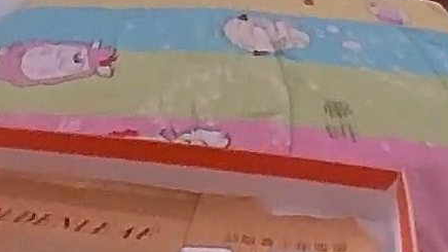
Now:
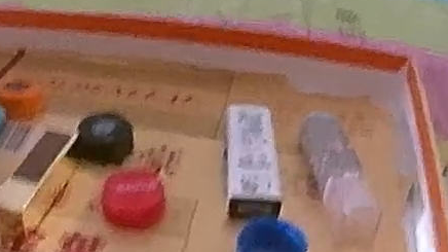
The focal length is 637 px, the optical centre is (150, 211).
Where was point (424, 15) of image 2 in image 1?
[425, 99]
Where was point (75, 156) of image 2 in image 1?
out of view
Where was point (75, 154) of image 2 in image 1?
out of view
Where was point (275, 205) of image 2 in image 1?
out of view
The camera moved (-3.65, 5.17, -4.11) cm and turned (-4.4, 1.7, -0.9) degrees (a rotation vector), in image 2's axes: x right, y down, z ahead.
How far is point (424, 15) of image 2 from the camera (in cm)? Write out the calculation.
Same point in image 1: (425, 99)
Lens distortion: too large to triangulate
Estimated depth ≈ 50.9 cm
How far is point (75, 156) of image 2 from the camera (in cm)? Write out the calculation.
Same point in image 1: out of view, so can't triangulate
Estimated depth ≈ 32.6 cm
